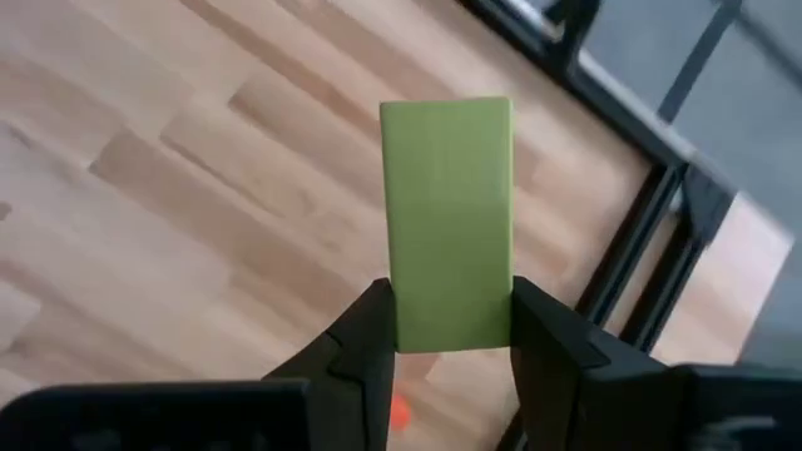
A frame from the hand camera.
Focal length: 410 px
### Longest visible extent of the yellow-green block near (447,214)? (Unit: centimeters)
5.9 centimetres.

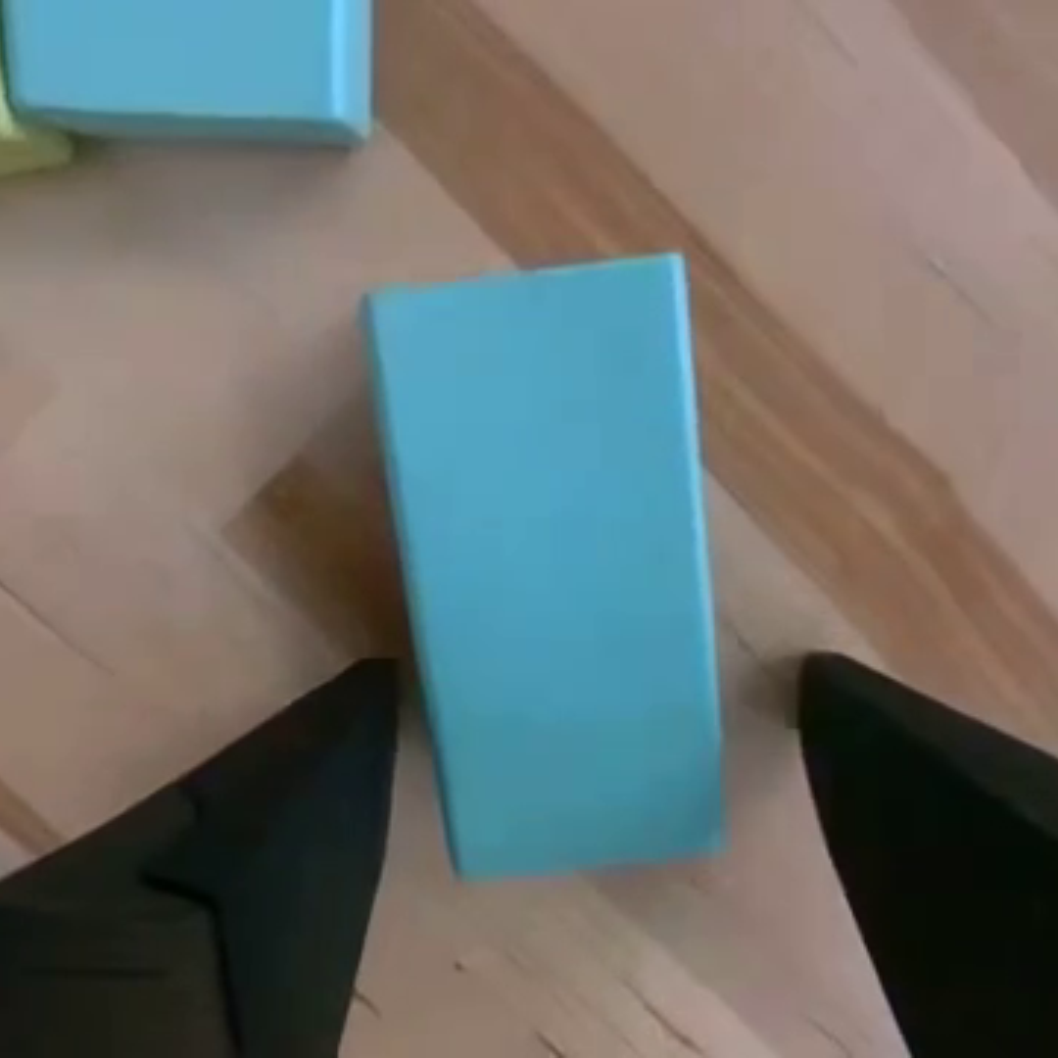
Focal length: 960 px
### Longest visible extent of the blue block near (548,562)? (Unit: centimeters)
6.0 centimetres.

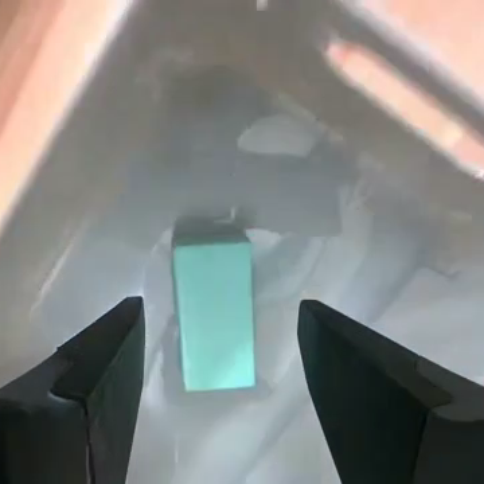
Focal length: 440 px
### Longest visible extent of the cyan block near (213,323)? (Unit: centimeters)
7.0 centimetres.

